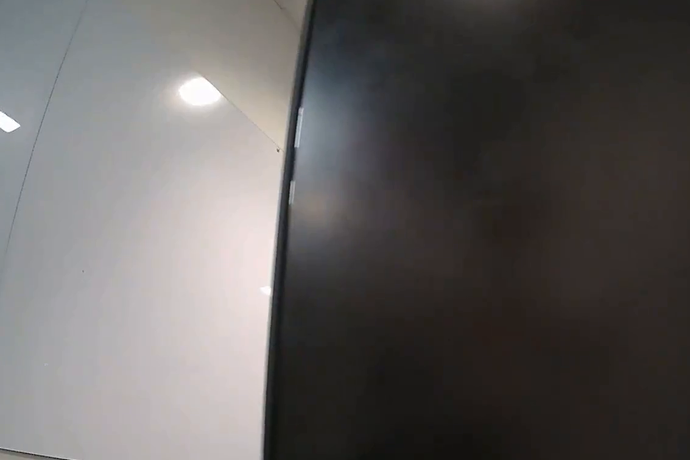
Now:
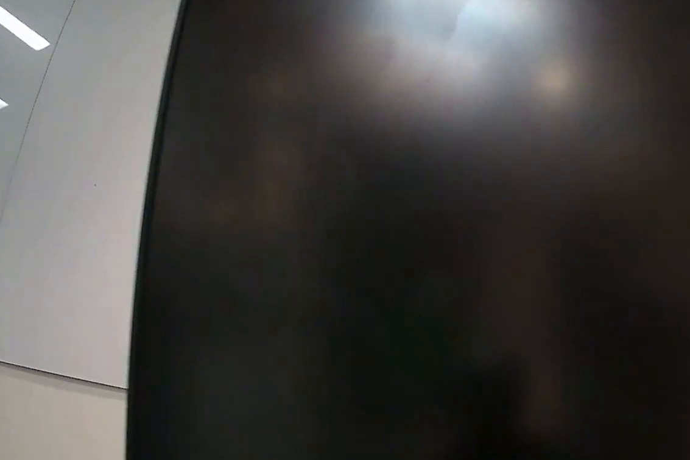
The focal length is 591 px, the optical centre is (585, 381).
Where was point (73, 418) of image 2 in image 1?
out of view
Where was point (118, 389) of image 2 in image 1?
out of view
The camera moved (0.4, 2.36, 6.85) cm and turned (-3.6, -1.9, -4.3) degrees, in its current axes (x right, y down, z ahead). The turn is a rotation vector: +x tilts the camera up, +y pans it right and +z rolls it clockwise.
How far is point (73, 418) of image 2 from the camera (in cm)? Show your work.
In image 1: out of view, so can't triangulate
Depth by eye ≈ 110.1 cm
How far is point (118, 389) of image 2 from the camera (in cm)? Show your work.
In image 1: out of view, so can't triangulate
Depth by eye ≈ 121.7 cm
